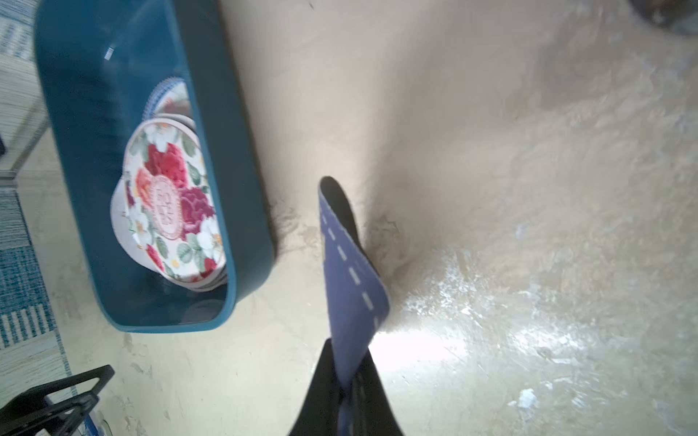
Please report the distance between the lens and the surface at <112, 305>. 30.0 cm
Can you tell how far the surface at <218, 118> is from the camera? 20.4 cm
Tell me if the surface at <593, 196> is nearer to the camera than 30 cm. Answer yes or no. yes
From where this photo was taken, how far away is the surface at <175, 211>? 27.4 cm
Checking: how far is the surface at <616, 56> from my camera right now? 14.2 cm
